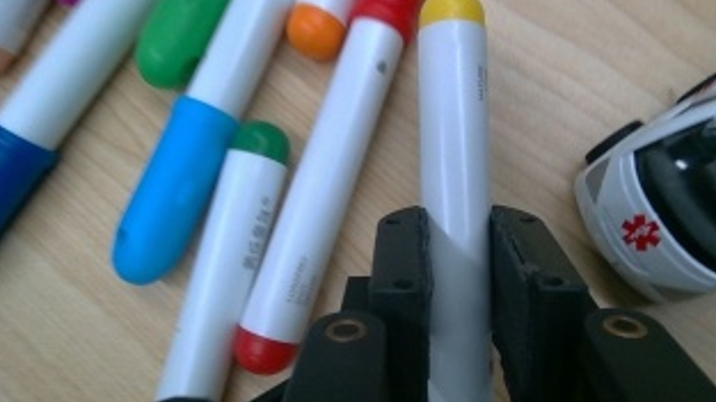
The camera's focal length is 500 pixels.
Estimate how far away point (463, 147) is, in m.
0.094
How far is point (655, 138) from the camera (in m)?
0.103
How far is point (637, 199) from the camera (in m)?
0.105
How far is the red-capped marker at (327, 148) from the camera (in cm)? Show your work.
True size ≈ 1.4 cm
Opposite edges: (308, 141), (362, 161)
Size in pixels = √((362 − 308)² + (161 − 141)²) = 58 px
Depth = focal length × true size / size in pixels = 500 × 1.4 / 58 = 12.1 cm
